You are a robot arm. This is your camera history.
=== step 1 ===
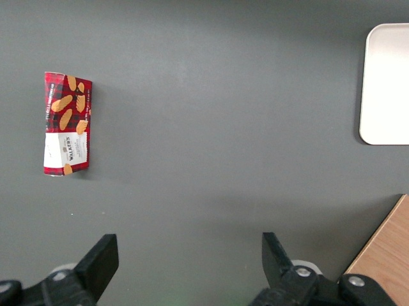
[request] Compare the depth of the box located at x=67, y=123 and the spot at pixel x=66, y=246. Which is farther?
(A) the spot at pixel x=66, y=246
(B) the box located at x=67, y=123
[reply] A
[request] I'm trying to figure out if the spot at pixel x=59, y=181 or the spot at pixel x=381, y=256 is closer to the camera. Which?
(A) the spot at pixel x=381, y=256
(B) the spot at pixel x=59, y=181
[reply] A
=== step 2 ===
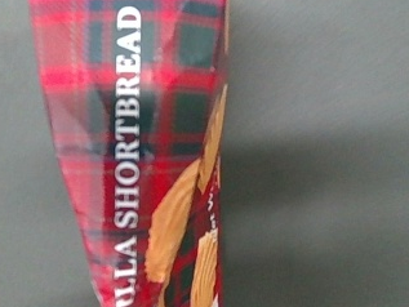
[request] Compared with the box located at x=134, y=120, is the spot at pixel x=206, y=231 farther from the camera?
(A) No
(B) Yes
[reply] B
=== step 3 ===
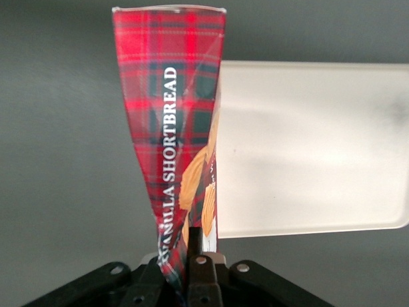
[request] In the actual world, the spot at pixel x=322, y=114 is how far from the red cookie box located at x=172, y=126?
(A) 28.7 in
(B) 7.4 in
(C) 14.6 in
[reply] C
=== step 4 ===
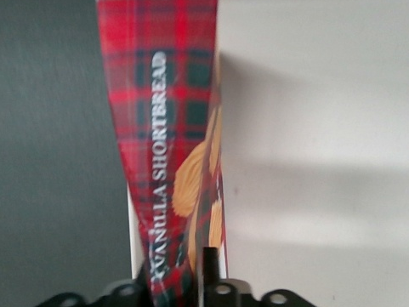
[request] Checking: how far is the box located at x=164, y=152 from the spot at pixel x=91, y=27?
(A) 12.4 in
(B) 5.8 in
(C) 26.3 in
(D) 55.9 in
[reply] B
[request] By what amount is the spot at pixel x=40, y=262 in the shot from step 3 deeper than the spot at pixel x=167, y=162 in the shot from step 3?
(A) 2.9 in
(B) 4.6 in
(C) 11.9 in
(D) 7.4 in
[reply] C
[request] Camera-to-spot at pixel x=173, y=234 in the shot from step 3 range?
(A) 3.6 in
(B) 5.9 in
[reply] A
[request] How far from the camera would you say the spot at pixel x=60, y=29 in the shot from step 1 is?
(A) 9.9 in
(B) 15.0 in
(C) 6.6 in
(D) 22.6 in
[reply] D
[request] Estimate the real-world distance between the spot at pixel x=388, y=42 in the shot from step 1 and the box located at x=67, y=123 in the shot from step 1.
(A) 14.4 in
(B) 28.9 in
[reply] B
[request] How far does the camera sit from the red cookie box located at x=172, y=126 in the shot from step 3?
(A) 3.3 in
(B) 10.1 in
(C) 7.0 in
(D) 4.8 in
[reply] A
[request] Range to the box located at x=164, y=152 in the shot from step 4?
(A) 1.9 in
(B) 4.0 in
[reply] B
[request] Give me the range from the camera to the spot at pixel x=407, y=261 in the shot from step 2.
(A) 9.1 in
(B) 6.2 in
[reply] A
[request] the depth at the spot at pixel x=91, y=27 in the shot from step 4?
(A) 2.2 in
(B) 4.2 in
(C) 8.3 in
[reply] C
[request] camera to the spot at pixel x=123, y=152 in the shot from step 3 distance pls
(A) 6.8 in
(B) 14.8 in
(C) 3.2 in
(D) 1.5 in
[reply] B
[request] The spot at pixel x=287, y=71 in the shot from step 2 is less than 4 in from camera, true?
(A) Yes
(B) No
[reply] B
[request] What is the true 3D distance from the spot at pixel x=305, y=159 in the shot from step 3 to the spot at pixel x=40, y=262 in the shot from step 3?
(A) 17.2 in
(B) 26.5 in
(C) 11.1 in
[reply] A
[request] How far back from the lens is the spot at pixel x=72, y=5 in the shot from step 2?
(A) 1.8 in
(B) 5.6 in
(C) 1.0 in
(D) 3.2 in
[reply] D
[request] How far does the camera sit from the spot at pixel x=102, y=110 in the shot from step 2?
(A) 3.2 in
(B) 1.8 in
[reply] A
